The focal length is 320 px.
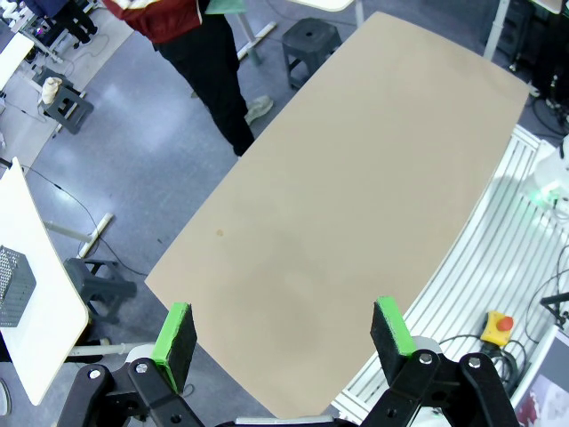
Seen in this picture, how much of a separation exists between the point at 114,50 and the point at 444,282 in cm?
368.0

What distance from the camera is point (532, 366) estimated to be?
2.027 ft

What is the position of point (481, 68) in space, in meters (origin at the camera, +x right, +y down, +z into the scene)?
(0.622, -0.476, 0.801)

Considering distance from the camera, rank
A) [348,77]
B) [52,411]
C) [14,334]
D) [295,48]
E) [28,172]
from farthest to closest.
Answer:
1. [28,172]
2. [52,411]
3. [295,48]
4. [14,334]
5. [348,77]

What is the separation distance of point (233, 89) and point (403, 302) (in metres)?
1.105

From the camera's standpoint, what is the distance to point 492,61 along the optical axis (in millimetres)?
1680

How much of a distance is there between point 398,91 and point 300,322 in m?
0.691

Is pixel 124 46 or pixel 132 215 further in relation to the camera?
pixel 124 46

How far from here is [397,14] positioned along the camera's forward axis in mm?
2012

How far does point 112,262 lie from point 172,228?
1.593 ft

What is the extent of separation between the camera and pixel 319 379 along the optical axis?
68.8cm

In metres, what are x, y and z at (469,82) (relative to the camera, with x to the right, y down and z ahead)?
(0.562, -0.414, 0.798)

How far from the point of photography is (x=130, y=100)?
2.454m

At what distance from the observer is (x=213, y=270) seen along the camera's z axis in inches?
32.66

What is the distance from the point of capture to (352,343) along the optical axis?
694mm

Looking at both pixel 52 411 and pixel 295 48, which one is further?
pixel 52 411

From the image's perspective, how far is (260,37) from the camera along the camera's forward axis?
7.204 ft

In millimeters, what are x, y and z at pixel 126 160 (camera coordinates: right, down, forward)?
(-1191, -449, 2233)

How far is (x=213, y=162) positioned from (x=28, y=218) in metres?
1.173

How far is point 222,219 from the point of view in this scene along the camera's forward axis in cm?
86.6

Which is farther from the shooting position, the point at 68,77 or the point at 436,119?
the point at 68,77

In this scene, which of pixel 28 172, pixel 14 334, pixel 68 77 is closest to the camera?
pixel 14 334

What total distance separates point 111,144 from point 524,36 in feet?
10.273
